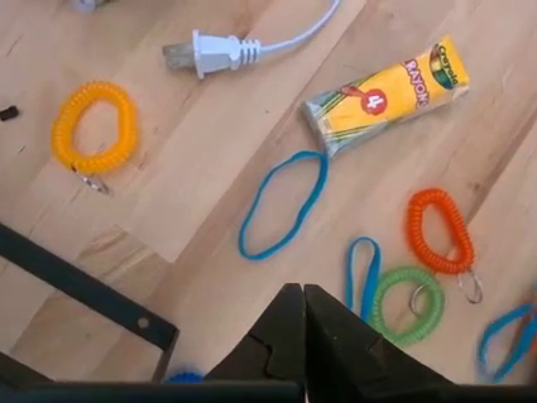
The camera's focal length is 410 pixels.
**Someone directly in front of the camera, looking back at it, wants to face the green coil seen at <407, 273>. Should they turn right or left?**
left

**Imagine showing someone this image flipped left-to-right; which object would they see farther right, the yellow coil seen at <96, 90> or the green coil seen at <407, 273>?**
the yellow coil

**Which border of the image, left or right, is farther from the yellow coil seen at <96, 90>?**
right

